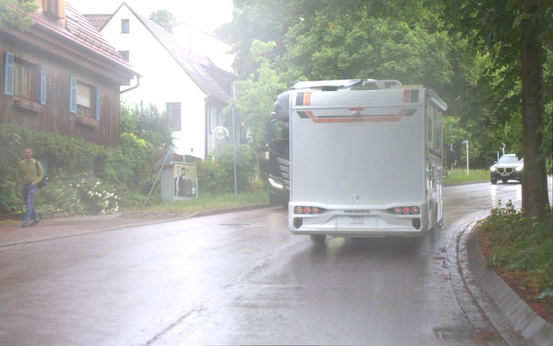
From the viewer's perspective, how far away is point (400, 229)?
15.2 m

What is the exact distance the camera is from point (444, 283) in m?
12.3

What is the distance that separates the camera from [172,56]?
158ft

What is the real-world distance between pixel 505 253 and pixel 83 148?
19.2 meters

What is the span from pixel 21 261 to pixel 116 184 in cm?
1634

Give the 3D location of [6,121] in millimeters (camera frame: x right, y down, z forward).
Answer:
(-7104, -1269, 26129)

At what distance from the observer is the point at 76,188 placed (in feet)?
92.1

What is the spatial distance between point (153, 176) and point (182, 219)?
14036 millimetres

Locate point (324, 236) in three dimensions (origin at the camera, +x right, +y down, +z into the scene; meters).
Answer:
(0.79, 1.04, 15.47)

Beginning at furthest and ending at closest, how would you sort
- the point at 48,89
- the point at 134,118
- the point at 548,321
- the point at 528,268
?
the point at 134,118, the point at 48,89, the point at 528,268, the point at 548,321

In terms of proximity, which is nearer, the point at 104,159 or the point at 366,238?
the point at 366,238

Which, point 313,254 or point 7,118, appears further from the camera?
point 7,118

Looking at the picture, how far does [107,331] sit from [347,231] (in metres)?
6.90

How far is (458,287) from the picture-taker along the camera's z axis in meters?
11.8

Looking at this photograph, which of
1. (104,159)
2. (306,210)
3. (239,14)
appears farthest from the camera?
(239,14)

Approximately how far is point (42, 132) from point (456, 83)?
26.7 m

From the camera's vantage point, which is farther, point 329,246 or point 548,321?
point 329,246

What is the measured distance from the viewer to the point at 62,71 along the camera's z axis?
98.4 feet

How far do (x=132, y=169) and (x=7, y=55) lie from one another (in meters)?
8.69

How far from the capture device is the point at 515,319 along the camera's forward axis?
9239 millimetres

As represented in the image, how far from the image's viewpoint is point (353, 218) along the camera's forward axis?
1534cm

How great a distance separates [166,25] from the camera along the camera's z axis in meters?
53.2

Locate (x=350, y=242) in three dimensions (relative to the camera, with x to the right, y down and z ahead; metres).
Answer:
(1.18, 1.12, 15.31)
